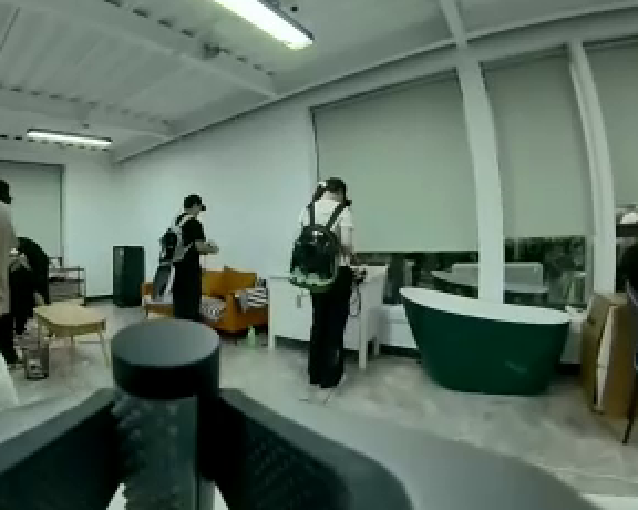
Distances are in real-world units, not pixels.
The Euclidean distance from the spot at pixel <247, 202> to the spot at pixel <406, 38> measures 2.4 meters.
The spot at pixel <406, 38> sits 2.7 meters from the camera.
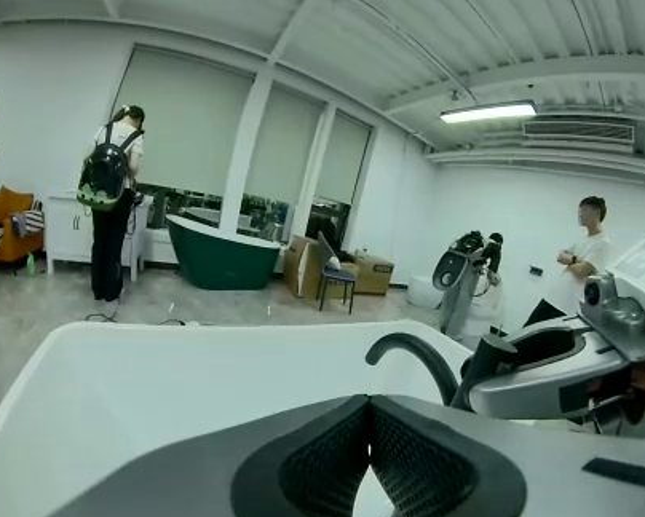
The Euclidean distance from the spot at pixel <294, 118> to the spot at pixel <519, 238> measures 3.4 meters.
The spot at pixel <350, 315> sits 2.5 meters from the camera.
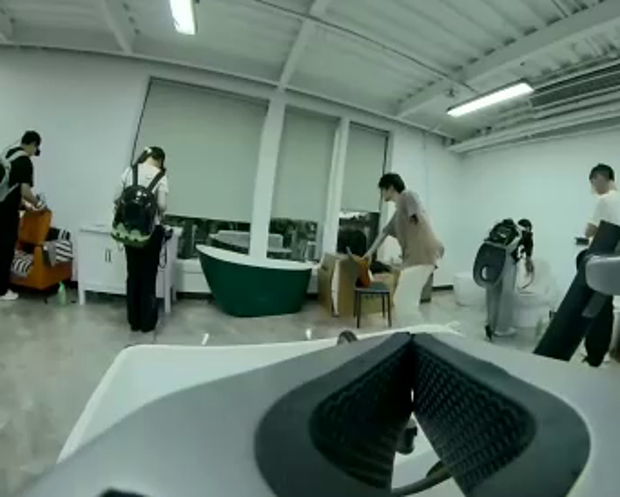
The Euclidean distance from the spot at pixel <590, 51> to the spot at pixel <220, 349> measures 3.4 meters.
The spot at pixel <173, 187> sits 3.3 meters from the camera.
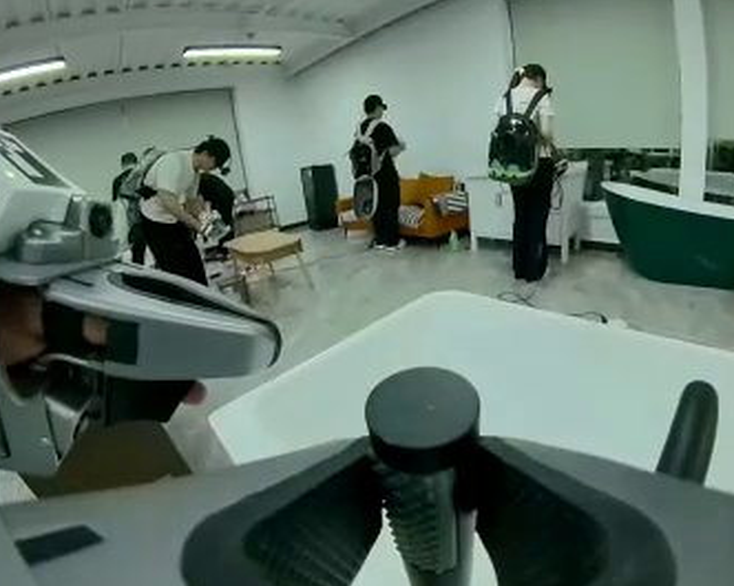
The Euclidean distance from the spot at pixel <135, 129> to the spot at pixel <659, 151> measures 5.9 meters.
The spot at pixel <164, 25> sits 2.4 meters from the camera.
